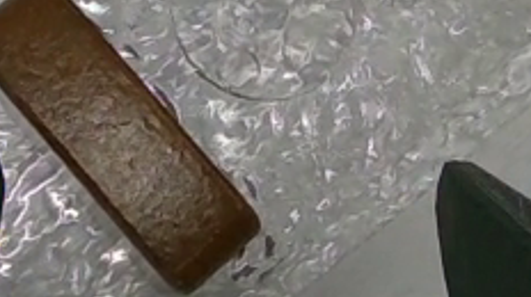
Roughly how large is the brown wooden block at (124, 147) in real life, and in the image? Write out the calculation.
Actual size: about 5.8 cm
Endpoints: (1, 4), (226, 264)
Apparent size = sqrt((226 - 1)^2 + (264 - 4)^2) = 344 px
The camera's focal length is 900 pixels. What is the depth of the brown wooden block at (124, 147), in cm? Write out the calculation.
Depth = focal length * actual size / apparent size = 900 * 5.8 / 344 = 15.2 cm
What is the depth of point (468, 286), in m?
0.130
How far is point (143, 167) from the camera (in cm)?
14.9
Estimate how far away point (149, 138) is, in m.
0.151
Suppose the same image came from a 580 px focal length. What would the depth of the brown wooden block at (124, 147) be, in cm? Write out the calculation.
Depth = focal length * actual size / apparent size = 580 * 5.8 / 344 = 9.8 cm
